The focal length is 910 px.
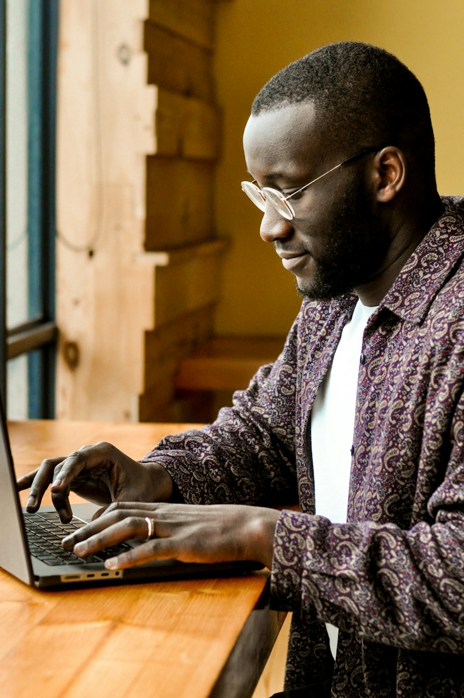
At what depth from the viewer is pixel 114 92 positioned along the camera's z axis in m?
2.60

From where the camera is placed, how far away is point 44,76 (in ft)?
8.81

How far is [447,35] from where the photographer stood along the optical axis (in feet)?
10.1

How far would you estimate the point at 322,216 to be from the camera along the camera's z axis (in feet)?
3.94

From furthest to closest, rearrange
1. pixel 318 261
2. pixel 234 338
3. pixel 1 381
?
pixel 234 338, pixel 1 381, pixel 318 261

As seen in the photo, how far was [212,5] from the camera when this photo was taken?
3173mm

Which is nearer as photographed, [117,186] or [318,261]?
[318,261]

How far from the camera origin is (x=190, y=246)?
9.79ft

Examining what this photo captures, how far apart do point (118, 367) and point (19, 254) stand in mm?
434

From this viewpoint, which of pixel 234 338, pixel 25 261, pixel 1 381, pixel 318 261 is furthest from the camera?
pixel 234 338

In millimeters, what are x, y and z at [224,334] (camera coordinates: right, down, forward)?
(-28, -54, 3399)

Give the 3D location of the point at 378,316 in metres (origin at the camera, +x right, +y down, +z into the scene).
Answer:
(0.19, -0.04, 1.16)

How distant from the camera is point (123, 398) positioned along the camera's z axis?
2702mm

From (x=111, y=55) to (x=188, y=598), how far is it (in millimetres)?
1969

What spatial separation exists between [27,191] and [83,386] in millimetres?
603

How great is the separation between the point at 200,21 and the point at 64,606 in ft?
8.12

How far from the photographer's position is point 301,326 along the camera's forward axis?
1.45 metres

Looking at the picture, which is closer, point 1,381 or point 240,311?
point 1,381

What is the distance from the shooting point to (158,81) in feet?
8.73

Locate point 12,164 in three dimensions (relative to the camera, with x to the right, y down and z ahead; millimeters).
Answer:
(-624, -526, 2603)

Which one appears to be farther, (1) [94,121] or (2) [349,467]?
(1) [94,121]

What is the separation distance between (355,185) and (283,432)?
0.42m

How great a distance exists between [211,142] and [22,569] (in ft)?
7.76
